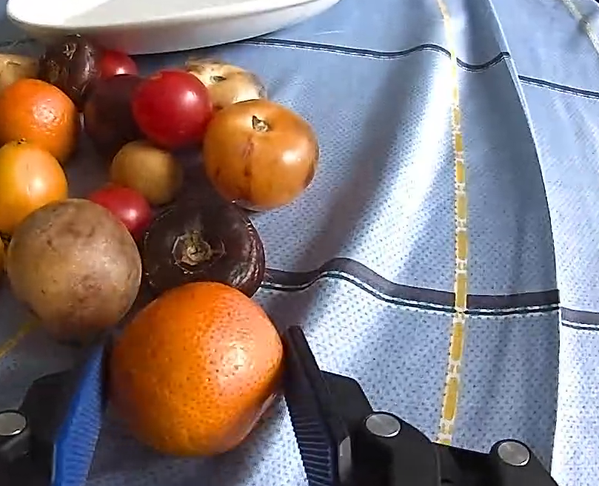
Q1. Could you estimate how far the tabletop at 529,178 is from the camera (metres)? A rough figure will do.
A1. 0.18 metres or so.

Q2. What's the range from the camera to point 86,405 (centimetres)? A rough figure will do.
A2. It's roughly 8 centimetres from the lens.

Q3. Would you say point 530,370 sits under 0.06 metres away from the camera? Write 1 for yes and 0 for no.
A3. 0

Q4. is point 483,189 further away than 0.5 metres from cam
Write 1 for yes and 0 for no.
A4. 0

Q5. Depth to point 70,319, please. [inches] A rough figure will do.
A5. It's roughly 5 inches from the lens.

